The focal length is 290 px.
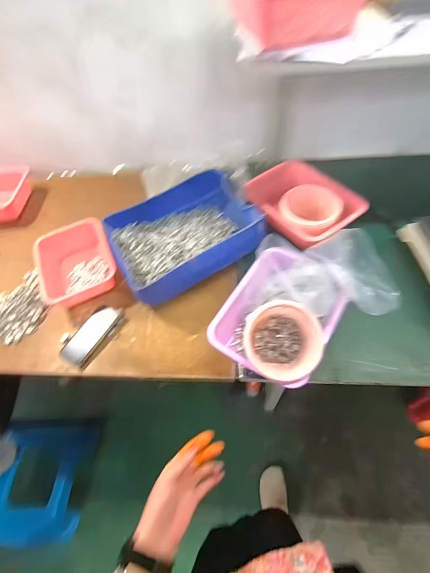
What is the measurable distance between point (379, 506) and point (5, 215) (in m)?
1.80

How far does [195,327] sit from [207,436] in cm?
29.7

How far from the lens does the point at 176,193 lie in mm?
916

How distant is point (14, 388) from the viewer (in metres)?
0.93

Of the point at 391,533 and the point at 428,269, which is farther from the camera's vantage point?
the point at 391,533

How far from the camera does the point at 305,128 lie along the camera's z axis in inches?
54.01

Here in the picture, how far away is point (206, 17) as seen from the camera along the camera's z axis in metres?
0.75

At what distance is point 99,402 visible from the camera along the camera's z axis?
1.35m

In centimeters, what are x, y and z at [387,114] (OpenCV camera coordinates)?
(69.8, -69.8, 116.7)

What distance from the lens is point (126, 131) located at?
40.43 inches

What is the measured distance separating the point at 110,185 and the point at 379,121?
3.738 feet

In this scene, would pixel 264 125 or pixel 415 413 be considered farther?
pixel 415 413

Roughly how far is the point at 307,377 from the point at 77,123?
1.11 metres

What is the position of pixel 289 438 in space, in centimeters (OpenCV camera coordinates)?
(34.5, 70.8, 131.2)

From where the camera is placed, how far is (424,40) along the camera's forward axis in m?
0.49

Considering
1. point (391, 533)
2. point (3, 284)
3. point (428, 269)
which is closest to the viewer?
point (428, 269)

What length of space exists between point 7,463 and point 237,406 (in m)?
0.91

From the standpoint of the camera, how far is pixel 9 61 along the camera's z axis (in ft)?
2.92

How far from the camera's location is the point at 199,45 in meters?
0.79

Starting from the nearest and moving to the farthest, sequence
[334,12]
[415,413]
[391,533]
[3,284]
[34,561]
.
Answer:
1. [334,12]
2. [3,284]
3. [34,561]
4. [391,533]
5. [415,413]

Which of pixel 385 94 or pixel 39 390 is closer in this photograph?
pixel 385 94

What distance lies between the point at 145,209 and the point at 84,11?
51.1cm

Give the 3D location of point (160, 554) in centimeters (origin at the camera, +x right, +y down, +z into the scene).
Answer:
(-6.8, 33.1, 34.9)
